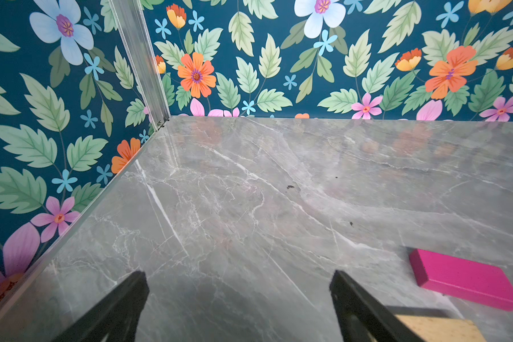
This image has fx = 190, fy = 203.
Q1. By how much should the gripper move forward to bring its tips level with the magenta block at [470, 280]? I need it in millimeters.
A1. 40

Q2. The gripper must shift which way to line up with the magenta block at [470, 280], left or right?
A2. right

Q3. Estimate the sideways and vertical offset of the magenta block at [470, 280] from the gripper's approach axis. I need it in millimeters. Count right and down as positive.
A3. (187, 58)

